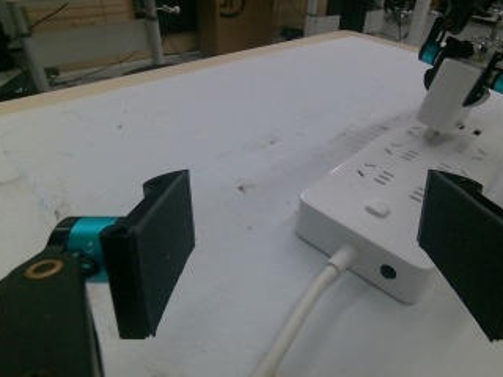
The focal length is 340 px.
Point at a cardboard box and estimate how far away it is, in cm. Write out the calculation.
Location: (233, 19)
Endpoints: (198, 28), (272, 28)
Span in pixels = 272 − 198 = 74 px
True span ≈ 58.1 cm
Distance = focal length × true span / span in pixels = 340 × 58.1 / 74 = 266.9 cm
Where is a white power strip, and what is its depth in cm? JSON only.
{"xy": [360, 204], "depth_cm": 21.0}
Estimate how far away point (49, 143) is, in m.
0.302
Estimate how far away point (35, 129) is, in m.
0.320
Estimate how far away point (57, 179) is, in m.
0.262
